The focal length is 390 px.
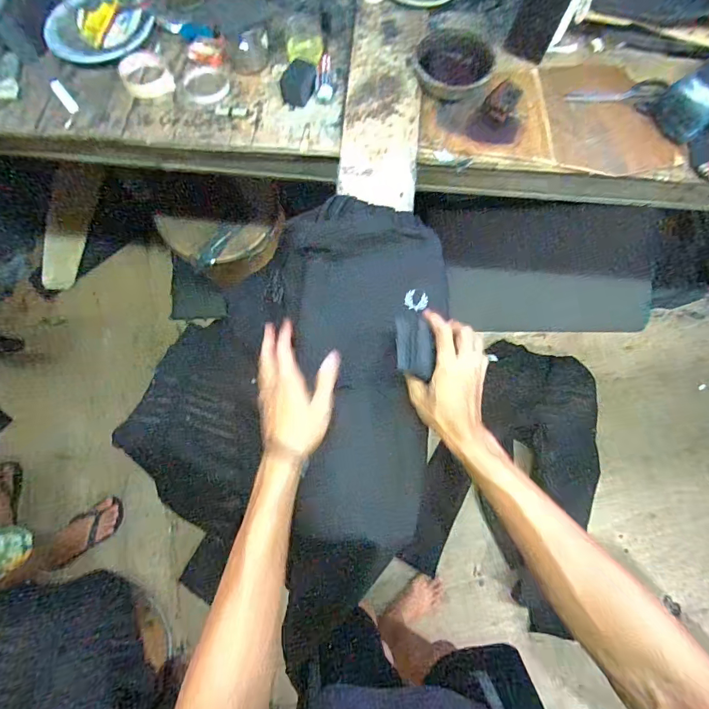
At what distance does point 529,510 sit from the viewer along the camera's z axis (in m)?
0.385

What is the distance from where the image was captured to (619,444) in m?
1.373

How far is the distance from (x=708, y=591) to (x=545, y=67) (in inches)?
62.51

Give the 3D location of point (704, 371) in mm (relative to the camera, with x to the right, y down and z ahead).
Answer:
(1331, 66, 1491)

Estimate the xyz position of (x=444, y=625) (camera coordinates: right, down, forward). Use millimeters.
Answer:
(272, 820, 1185)

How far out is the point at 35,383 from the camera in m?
1.443

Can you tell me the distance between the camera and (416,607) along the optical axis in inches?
46.72

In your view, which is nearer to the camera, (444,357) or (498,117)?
(444,357)

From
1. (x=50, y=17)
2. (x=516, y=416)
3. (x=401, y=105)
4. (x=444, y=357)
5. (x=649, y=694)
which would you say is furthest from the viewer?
(x=516, y=416)

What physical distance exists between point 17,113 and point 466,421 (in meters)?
0.929

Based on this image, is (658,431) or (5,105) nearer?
(5,105)

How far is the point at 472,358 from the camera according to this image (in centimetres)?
47.2

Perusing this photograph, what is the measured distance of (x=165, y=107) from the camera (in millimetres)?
708

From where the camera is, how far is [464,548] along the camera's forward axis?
4.170 ft

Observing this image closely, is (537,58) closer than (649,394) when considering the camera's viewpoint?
Yes

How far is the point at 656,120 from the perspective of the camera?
2.263 feet

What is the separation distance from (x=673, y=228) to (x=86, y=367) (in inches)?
90.18

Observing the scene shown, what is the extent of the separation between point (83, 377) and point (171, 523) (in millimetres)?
658

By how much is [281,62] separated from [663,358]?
61.90 inches

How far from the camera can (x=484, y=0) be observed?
0.768m

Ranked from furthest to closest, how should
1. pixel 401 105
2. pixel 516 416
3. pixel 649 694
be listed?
1. pixel 516 416
2. pixel 401 105
3. pixel 649 694

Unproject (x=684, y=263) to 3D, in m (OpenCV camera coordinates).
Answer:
(1.264, -0.350, 1.501)

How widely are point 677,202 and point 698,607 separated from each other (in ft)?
4.201
